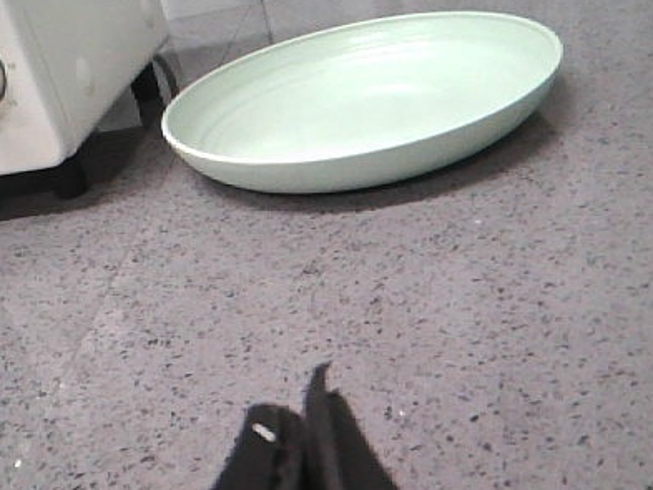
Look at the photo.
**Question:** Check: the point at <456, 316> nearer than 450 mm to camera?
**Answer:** Yes.

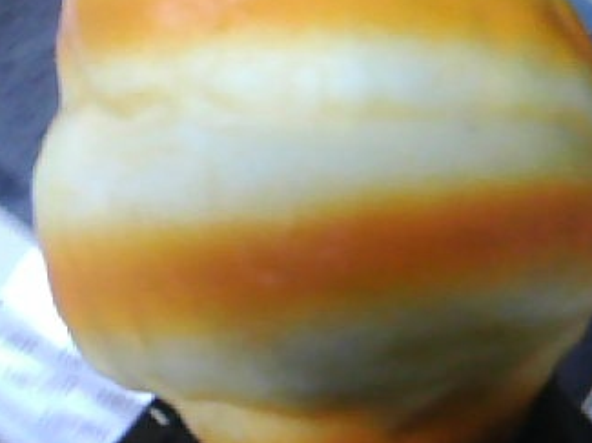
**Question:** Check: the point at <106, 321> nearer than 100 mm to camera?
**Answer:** Yes.

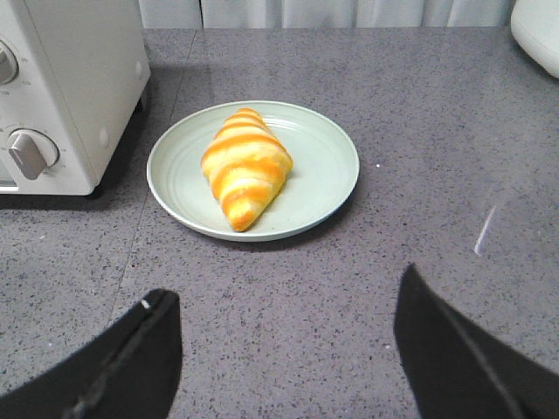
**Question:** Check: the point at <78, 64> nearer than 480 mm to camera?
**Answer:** Yes.

